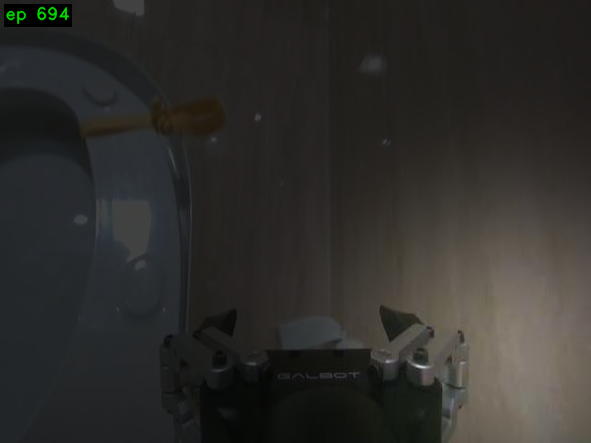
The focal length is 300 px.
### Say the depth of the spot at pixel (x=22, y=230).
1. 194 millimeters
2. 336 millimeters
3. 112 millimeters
2. 336 millimeters

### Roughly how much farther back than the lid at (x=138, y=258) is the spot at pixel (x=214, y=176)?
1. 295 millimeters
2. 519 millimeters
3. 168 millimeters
1. 295 millimeters

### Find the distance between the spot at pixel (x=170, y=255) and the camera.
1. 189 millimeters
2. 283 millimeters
2. 283 millimeters

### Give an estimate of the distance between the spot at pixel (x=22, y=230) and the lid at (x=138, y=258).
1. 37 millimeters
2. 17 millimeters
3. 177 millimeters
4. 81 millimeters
3. 177 millimeters

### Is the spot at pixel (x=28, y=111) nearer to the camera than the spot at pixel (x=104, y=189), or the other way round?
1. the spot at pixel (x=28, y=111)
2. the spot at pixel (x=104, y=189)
2. the spot at pixel (x=104, y=189)

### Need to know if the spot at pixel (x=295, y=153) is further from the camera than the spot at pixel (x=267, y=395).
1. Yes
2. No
1. Yes

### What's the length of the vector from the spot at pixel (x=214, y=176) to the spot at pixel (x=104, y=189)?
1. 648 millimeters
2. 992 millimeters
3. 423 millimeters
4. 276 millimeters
4. 276 millimeters

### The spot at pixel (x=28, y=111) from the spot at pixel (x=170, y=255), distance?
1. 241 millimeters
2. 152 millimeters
1. 241 millimeters

